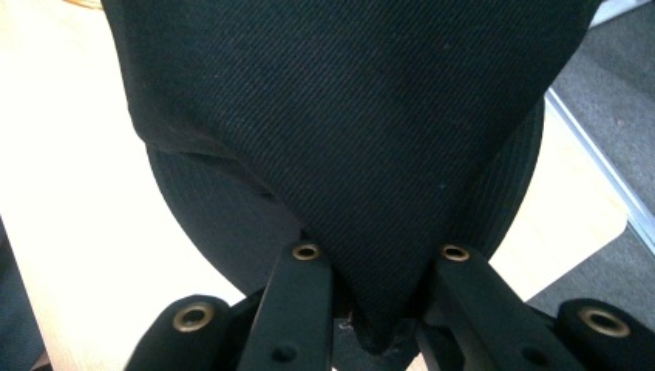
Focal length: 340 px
### Along the optical axis, what's the offset from the point at <79, 325> to the point at <604, 115>?
A. 35.3 inches
B. 74.2 inches
A. 35.3 inches

### 4.6 inches — is the point at <343, 62> closer than that to the camera?
A. No
B. Yes
B. Yes

### What depth does the camera see the point at <33, 170> at?
A. 14.0 inches
B. 2.5 inches
C. 4.4 inches
D. 7.9 inches
A. 14.0 inches

### Of the point at <641, 130> and the point at <376, 27>, which is a longer way from the camera?
A. the point at <376, 27>
B. the point at <641, 130>
B. the point at <641, 130>

### What's the camera's distance to the point at <258, 163>?
A. 3.0 inches
B. 1.5 inches
A. 3.0 inches

